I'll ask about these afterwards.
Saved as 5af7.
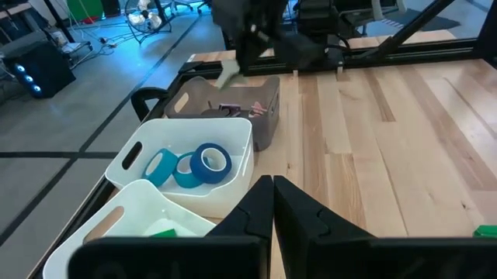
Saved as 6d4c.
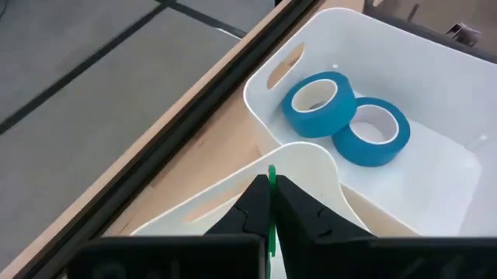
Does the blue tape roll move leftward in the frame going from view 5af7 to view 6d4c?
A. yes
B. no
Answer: B.
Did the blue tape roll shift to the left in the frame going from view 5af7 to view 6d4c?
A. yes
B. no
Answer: B.
